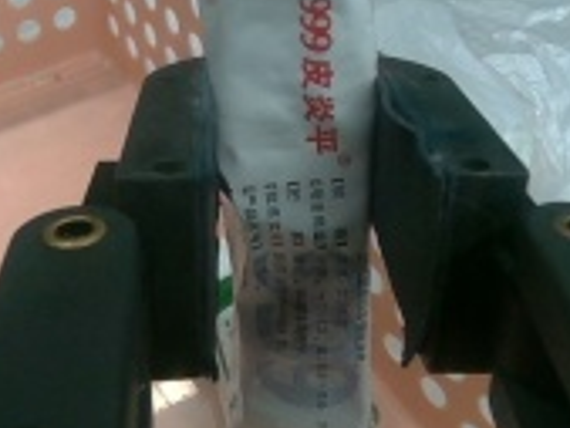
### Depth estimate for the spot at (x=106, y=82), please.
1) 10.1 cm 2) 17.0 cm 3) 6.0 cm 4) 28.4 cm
4

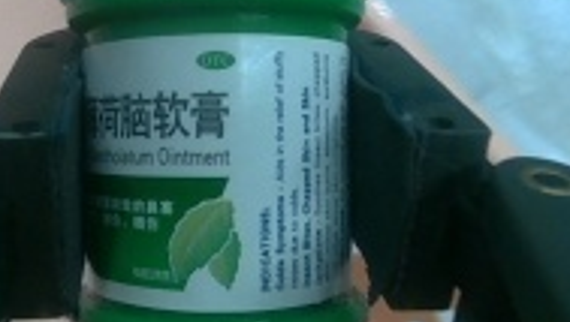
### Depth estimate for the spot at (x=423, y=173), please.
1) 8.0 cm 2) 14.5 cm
1

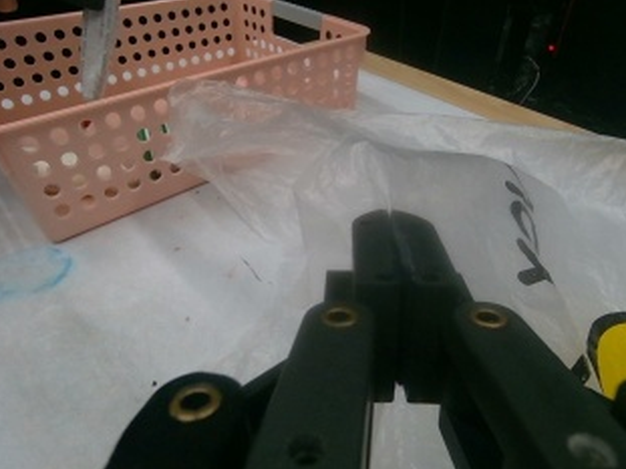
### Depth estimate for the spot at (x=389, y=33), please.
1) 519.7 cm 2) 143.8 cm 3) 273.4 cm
2

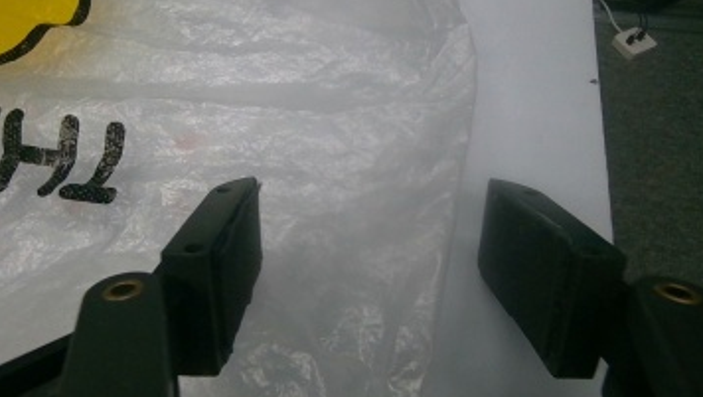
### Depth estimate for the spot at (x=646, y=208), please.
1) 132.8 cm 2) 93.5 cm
2

